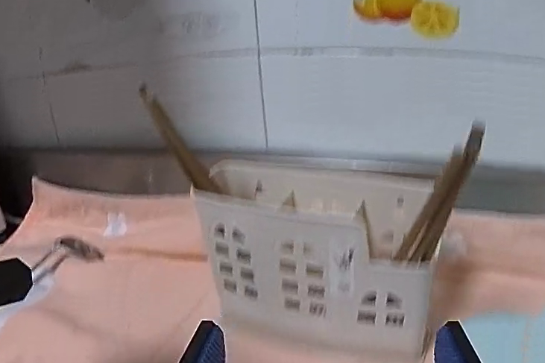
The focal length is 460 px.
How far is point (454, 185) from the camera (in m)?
0.238
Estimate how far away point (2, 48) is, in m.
0.515
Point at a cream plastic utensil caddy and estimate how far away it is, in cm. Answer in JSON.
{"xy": [296, 272], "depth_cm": 34.7}
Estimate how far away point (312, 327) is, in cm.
37.2
